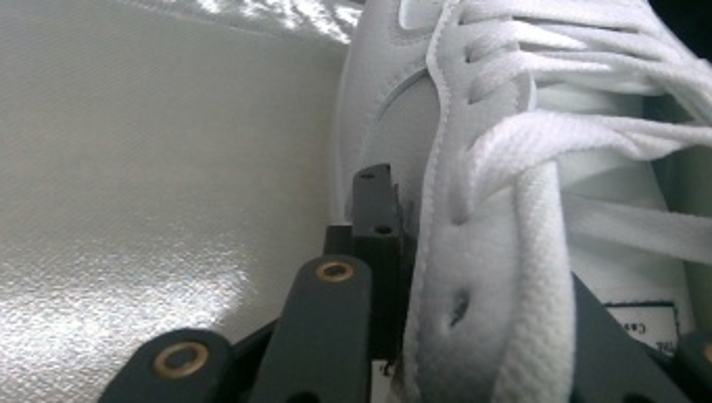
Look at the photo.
Prompt: Which one is farther, camera-wise: the surface at (x=510, y=128) or the surface at (x=558, y=397)? Answer in JSON.
Response: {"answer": "surface at (x=510, y=128)"}

Prompt: How far apart, point to point, are the surface at (x=690, y=397) and the surface at (x=510, y=128) (mm)? Answer in JSON.
Response: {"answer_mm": 47}

Prompt: Checking: how far is the surface at (x=527, y=399) from my camera right now (mm)? Answer in JSON.
Response: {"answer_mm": 56}

Prompt: Please tell me the depth of the surface at (x=211, y=399) as seen from the camera. In mm, please. Answer in JSON.
Response: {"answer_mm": 56}

